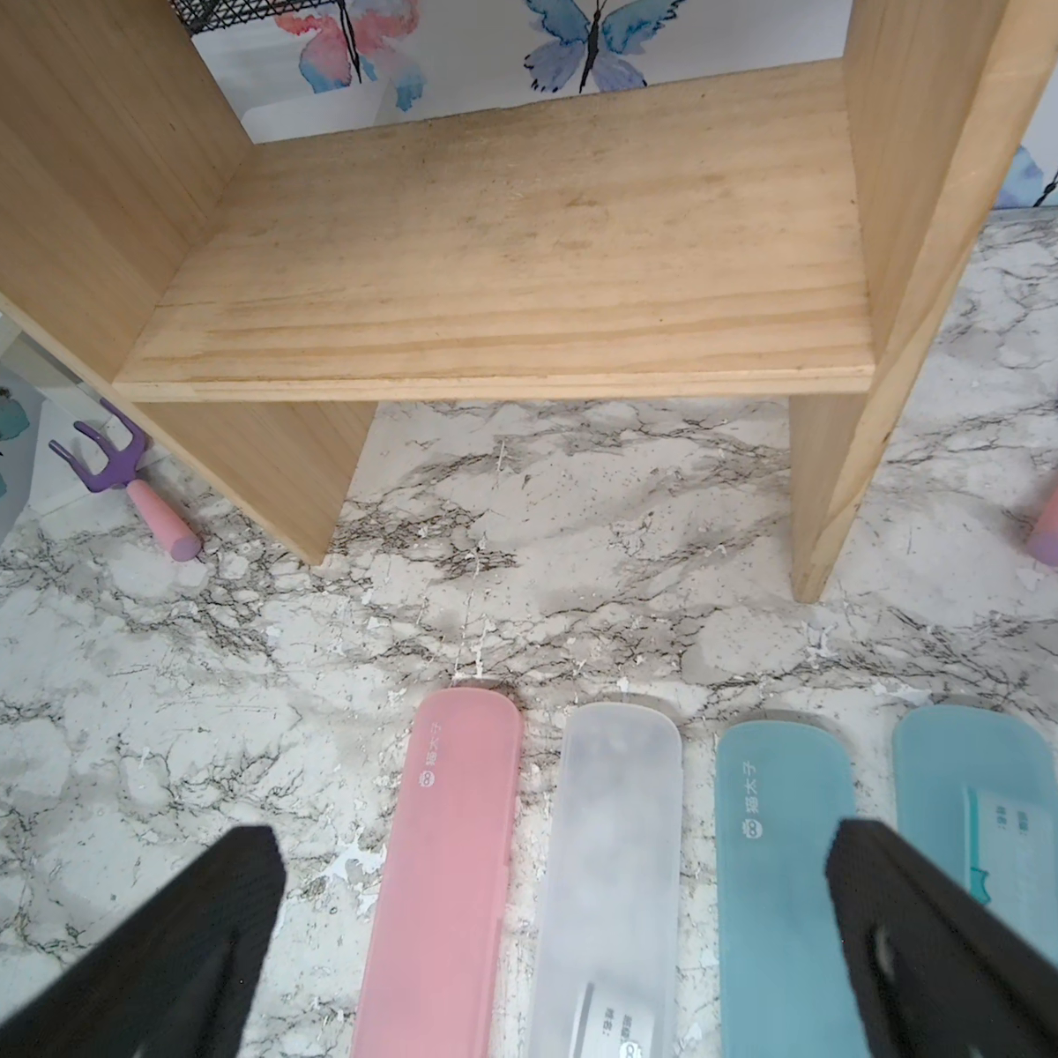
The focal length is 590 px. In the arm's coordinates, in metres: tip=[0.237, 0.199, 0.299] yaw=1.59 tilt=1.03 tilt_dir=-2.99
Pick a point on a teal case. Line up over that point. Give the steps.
Teal case: pixel (783, 765)
Going straight down, the gripper lands at: (646, 902)
Gap right in the image ≈ 0.085 m
Gap up in the image ≈ 0.065 m
Image right, in the arm's axes = (cos(yaw), sin(yaw)) = (cos(1.59), sin(1.59)) = (-0.019, 1.000)
Image up, in the arm's axes = (-sin(yaw), cos(yaw)) = (-1.000, -0.019)
Move = gap right · image right + gap up · image up = 0.085 · (-0.019, 1.000) + 0.065 · (-1.000, -0.019) = (-0.067, 0.084) m
Target = tip + move = (0.237, 0.199) + (-0.067, 0.084) = (0.170, 0.283) m
Distance to move = √((-0.067)² + 0.084²) = 0.107 m
Lined up before the move (within 0.02 m)? 0.107 ≥ 0.02, so no
